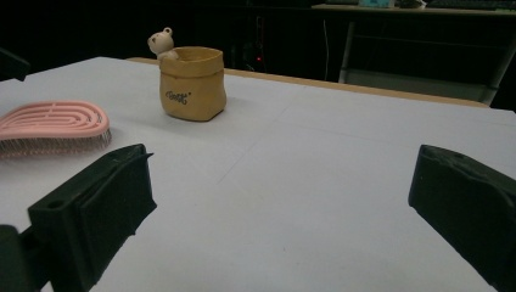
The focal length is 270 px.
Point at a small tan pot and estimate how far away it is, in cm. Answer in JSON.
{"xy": [192, 93], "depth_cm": 31.2}
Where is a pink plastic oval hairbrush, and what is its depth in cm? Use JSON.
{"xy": [52, 127], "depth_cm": 25.5}
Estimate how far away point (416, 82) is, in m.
1.56
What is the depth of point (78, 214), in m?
0.06
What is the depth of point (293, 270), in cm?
16.1
